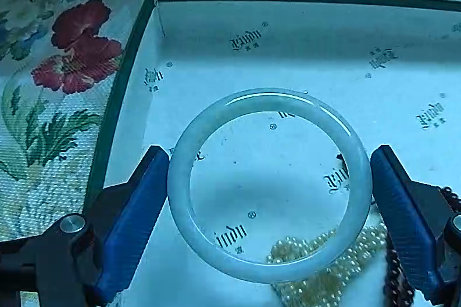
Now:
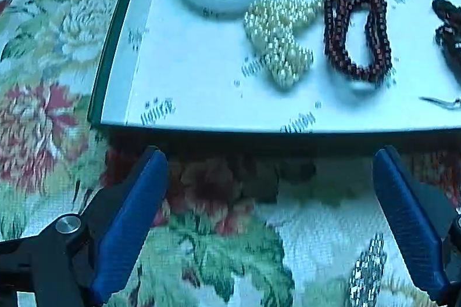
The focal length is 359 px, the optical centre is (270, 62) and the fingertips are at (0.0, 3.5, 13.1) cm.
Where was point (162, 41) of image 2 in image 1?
[154, 295]
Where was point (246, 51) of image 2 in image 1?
out of view
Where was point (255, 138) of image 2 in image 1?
out of view
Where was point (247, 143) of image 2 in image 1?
out of view
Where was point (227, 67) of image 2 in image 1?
out of view
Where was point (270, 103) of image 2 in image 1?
out of view
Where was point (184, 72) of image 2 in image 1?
out of view
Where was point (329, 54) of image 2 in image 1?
out of view
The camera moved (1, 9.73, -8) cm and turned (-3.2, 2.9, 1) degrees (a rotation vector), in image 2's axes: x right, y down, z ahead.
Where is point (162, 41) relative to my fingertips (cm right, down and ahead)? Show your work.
Match in image 1: (154, 295)
Lens distortion: too large to triangulate
Depth ≈ 20.4 cm
Right of the camera ≈ -6.4 cm
Down from the camera ≈ -1.2 cm
Offset = (right, down, depth) − fingertips = (-6.4, -1.2, 20.4) − (0.0, 3.5, 13.1) = (-6.4, -4.7, 7.3) cm
Between the fingers? no
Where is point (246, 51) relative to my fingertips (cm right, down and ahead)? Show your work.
Match in image 1: out of view, so can't triangulate
Depth ≈ 20.3 cm
Right of the camera = (x − centre x) × depth ÷ focal length = (246 − 270) × 20.3 ÷ 359 = -1.4 cm
Down from the camera = (y − centre y) × depth ÷ focal length = (51 − 62) × 20.3 ÷ 359 = -0.6 cm
Offset = (right, down, depth) − fingertips = (-1.4, -0.6, 20.3) − (0.0, 3.5, 13.1) = (-1.4, -4.1, 7.2) cm
Between the fingers? no
